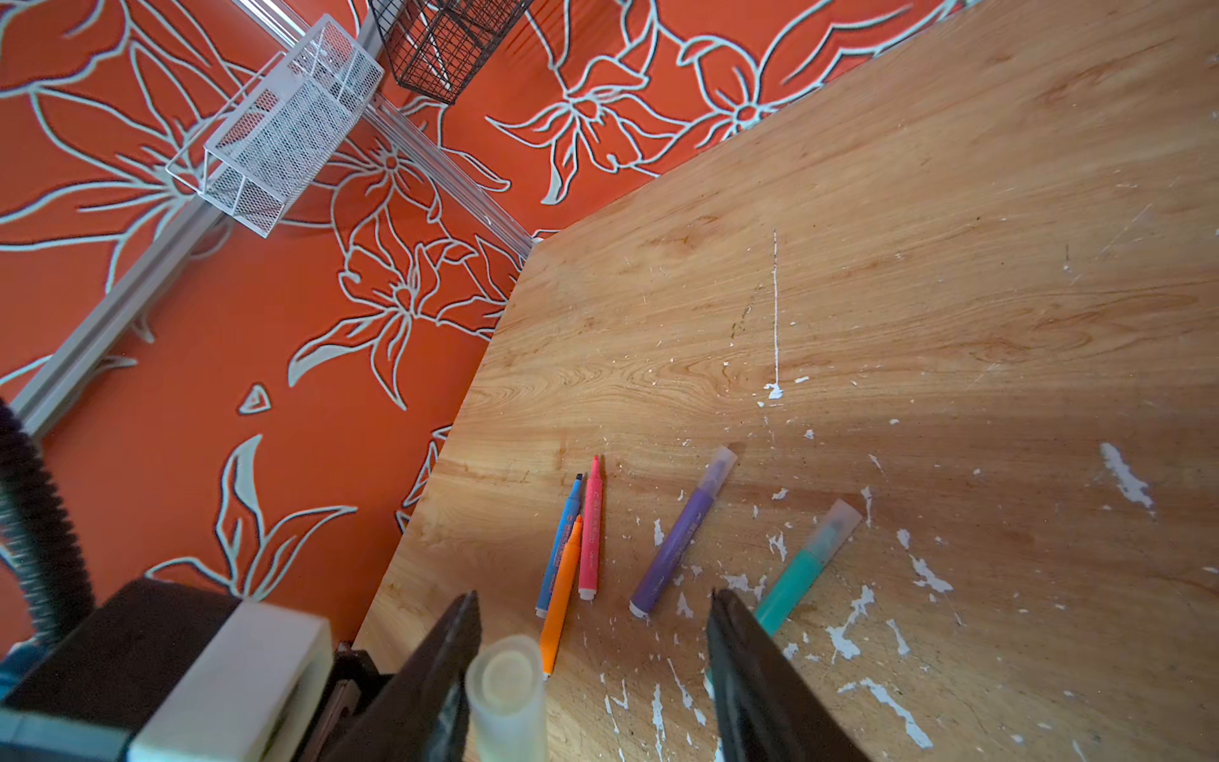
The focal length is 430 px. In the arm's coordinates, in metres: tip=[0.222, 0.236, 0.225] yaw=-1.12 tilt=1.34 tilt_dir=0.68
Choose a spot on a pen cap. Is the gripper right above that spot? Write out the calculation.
Pen cap: pixel (505, 689)
Spot straight below the gripper: (895, 719)
Gap right in the picture ≈ -0.007 m
Gap up in the picture ≈ -0.014 m, after correcting for the viewing angle (in raw pixels, the point is above the landing spot)
Picture right, in the arm's axes = (cos(yaw), sin(yaw)) = (cos(-1.12), sin(-1.12)) = (0.436, -0.900)
Picture up, in the arm's axes = (-sin(yaw), cos(yaw)) = (0.900, 0.436)
Move = gap right × picture right + gap up × picture up = -0.007 × (0.436, -0.900) + (-0.014) × (0.900, 0.436) = (-0.016, 0.000) m
Target = tip + move = (0.222, 0.236) + (-0.016, 0.000) = (0.206, 0.236) m
Length of the move = √((-0.016)² + 0.000²) = 0.016 m
Lined up (within 0.02 m)? 0.016 < 0.02, so yes
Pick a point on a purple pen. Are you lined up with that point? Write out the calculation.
Purple pen: pixel (721, 464)
Spot straight below the gripper: (895, 719)
Gap right in the picture ≈ -0.049 m
Gap up in the picture ≈ 0.149 m
Picture right, in the arm's axes = (cos(yaw), sin(yaw)) = (cos(-1.12), sin(-1.12)) = (0.436, -0.900)
Picture up, in the arm's axes = (-sin(yaw), cos(yaw)) = (0.900, 0.436)
Move = gap right × picture right + gap up × picture up = -0.049 × (0.436, -0.900) + 0.149 × (0.900, 0.436) = (0.113, 0.109) m
Target = tip + move = (0.222, 0.236) + (0.113, 0.109) = (0.335, 0.345) m
Length of the move = √(0.113² + 0.109²) = 0.157 m
Lined up (within 0.02 m)? 0.157 ≥ 0.02, so no
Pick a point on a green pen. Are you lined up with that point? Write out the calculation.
Green pen: pixel (802, 573)
Spot straight below the gripper: (895, 719)
Gap right in the picture ≈ -0.016 m
Gap up in the picture ≈ 0.065 m
Picture right, in the arm's axes = (cos(yaw), sin(yaw)) = (cos(-1.12), sin(-1.12)) = (0.436, -0.900)
Picture up, in the arm's axes = (-sin(yaw), cos(yaw)) = (0.900, 0.436)
Move = gap right × picture right + gap up × picture up = -0.016 × (0.436, -0.900) + 0.065 × (0.900, 0.436) = (0.052, 0.043) m
Target = tip + move = (0.222, 0.236) + (0.052, 0.043) = (0.274, 0.279) m
Length of the move = √(0.052² + 0.043²) = 0.067 m
Lined up (within 0.02 m)? 0.067 ≥ 0.02, so no
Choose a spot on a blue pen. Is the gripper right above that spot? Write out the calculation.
Blue pen: pixel (573, 498)
Spot straight below the gripper: (895, 719)
Gap right in the picture ≈ -0.204 m
Gap up in the picture ≈ 0.180 m
Picture right, in the arm's axes = (cos(yaw), sin(yaw)) = (cos(-1.12), sin(-1.12)) = (0.436, -0.900)
Picture up, in the arm's axes = (-sin(yaw), cos(yaw)) = (0.900, 0.436)
Move = gap right × picture right + gap up × picture up = -0.204 × (0.436, -0.900) + 0.180 × (0.900, 0.436) = (0.073, 0.262) m
Target = tip + move = (0.222, 0.236) + (0.073, 0.262) = (0.295, 0.498) m
Length of the move = √(0.073² + 0.262²) = 0.272 m
Lined up (within 0.02 m)? 0.272 ≥ 0.02, so no
